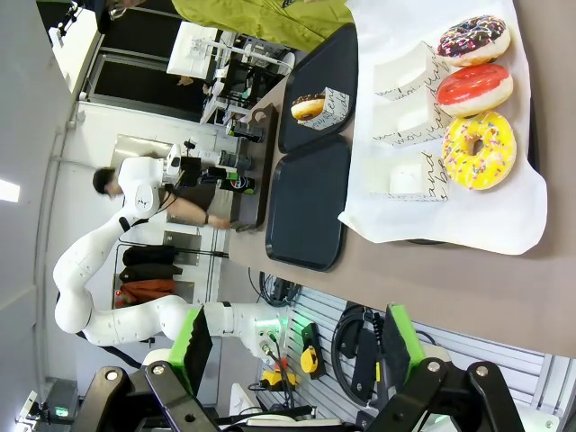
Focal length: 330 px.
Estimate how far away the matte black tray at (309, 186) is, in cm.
69.7
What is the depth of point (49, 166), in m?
3.297
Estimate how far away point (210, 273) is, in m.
4.289
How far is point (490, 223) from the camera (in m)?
0.295
